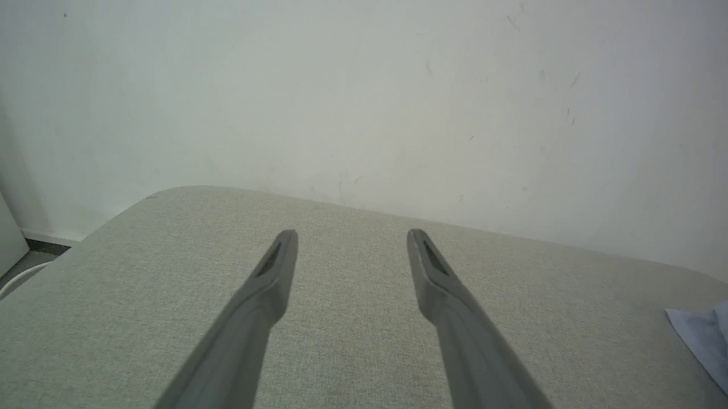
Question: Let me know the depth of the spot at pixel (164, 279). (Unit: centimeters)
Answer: 26.1

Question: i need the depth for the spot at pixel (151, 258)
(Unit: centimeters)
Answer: 28.6

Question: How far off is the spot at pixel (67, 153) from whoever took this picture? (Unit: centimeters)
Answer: 58.9

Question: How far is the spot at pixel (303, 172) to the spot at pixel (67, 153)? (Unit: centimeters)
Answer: 52.7

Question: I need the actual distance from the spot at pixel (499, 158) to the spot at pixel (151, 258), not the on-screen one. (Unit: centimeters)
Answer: 58.2

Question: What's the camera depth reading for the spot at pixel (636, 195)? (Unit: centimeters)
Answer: 59.2

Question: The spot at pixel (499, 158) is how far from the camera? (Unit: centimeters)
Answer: 56.1

